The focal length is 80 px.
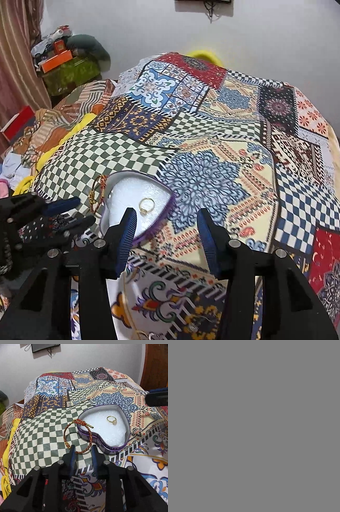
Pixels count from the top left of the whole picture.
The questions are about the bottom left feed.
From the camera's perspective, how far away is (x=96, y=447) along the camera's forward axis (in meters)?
0.116

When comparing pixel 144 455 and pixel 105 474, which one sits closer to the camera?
pixel 105 474

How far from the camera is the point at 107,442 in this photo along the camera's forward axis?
0.414ft

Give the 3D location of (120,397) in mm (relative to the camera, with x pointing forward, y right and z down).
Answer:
(212, 111, -92)

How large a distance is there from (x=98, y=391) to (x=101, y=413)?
0.142 m

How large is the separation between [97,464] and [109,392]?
24.4 cm

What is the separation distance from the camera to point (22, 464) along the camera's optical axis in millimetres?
124

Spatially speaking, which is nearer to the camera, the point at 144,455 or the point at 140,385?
the point at 144,455

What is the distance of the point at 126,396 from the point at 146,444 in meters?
0.173

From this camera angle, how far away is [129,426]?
127 mm

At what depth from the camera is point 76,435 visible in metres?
0.165

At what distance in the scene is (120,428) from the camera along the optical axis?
0.455 ft

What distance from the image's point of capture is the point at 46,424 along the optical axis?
17.5 centimetres

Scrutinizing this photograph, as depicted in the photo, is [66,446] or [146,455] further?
[66,446]

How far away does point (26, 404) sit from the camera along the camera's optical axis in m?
0.320

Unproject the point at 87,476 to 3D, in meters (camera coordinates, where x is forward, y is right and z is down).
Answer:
(0.114, 0.006, 0.081)

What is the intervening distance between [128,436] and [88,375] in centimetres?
59.6

